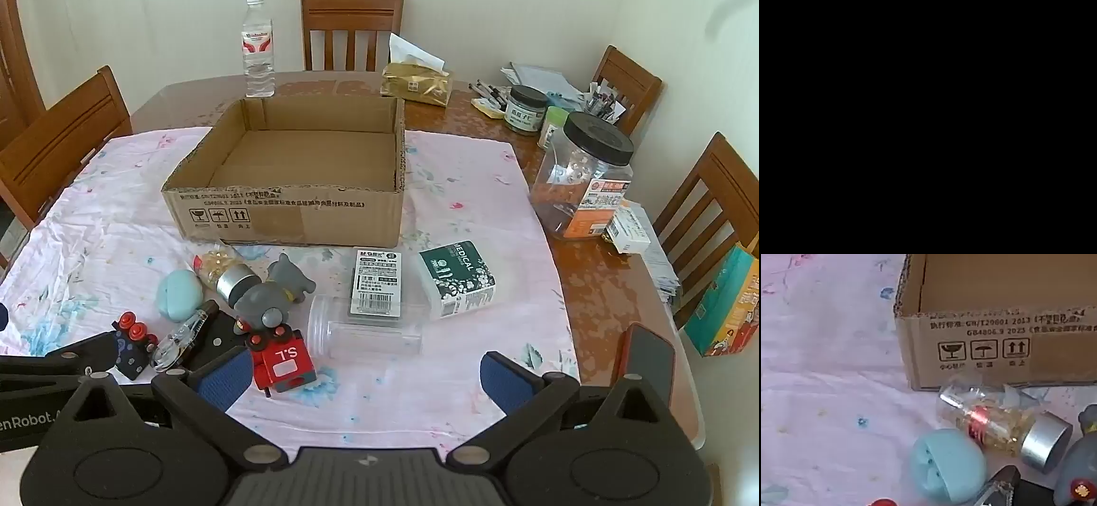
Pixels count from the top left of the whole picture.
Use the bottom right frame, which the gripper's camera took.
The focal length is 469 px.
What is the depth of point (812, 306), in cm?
47.1
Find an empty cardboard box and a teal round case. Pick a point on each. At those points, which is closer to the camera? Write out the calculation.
Empty cardboard box: at (1054, 293), depth ~ 44.2 cm
Teal round case: at (947, 466), depth ~ 30.7 cm
Compare the depths: 30.7 < 44.2
Closer to the camera: teal round case
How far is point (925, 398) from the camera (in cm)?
37.7
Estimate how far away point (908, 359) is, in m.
0.35
